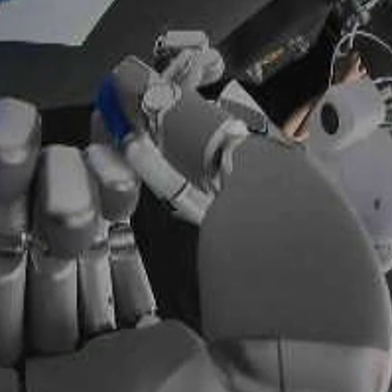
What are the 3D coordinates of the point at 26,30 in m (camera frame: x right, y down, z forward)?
(-0.167, -0.132, 0.209)

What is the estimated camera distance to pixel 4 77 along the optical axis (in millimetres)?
255

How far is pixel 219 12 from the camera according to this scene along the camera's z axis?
0.484 meters

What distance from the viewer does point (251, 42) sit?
1.238 meters

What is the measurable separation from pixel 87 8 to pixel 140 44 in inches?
6.93

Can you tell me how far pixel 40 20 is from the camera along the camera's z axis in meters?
0.211

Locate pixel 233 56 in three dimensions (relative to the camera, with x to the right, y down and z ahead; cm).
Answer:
(20.0, -56.2, 127.4)

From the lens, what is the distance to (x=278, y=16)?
1175mm

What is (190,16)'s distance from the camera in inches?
16.93

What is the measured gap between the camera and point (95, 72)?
1.317 feet

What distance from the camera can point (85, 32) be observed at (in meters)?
0.281

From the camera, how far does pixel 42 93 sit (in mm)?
348

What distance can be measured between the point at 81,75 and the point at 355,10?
1150mm

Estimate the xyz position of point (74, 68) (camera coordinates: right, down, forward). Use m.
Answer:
(-0.178, -0.151, 0.347)

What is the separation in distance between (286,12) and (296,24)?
0.228ft
